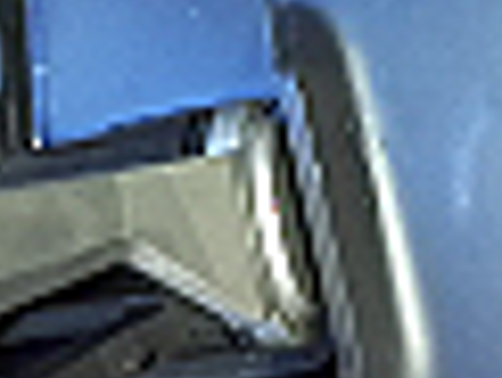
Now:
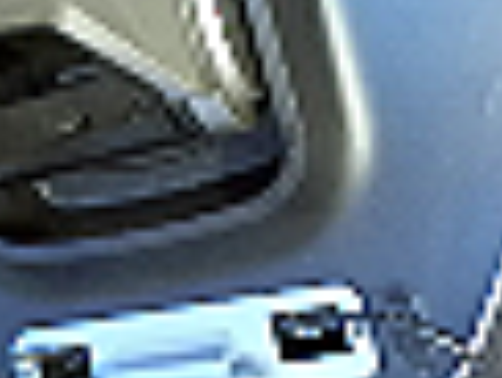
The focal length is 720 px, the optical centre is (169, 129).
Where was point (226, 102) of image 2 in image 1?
[283, 322]
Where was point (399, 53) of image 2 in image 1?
[459, 276]
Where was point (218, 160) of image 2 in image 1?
[266, 363]
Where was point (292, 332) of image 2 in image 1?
out of view
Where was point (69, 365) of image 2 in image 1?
out of view
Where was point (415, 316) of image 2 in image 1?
out of view
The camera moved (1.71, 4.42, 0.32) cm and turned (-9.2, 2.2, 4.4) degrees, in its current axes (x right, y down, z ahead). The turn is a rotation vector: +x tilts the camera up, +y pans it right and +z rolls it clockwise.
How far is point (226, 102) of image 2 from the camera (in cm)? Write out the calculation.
Match in image 1: (283, 322)
Lens distortion: small
Without the rotation = (283, 322) rotated by (9.2, -2.2, -4.4) degrees = (262, 194)
Disparity in y = 194 - 102 = 92 px
Pixels from centre = 194 - 129 = 65 px
Depth = (focal length * move down - pixels from centre * move ahead) / disparity = (720 * 4.42 - 65 * 0.32) / 92 = (3182.4 - 20.8) / 92 = 3161.6 / 92 = 34.4 cm
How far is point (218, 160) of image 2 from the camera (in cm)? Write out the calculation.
Match in image 1: (266, 363)
Lens distortion: small
Without the rotation = (266, 363) rotated by (9.2, -2.2, -4.4) degrees = (247, 233)
Disparity in y = 233 - 160 = 73 px
Pixels from centre = 233 - 129 = 104 px
Depth = (focal length * move down - pixels from centre * move ahead) / disparity = (720 * 4.42 - 104 * 0.32) / 73 = (3182.4 - 33.28) / 73 = 3149.12 / 73 = 43.1 cm
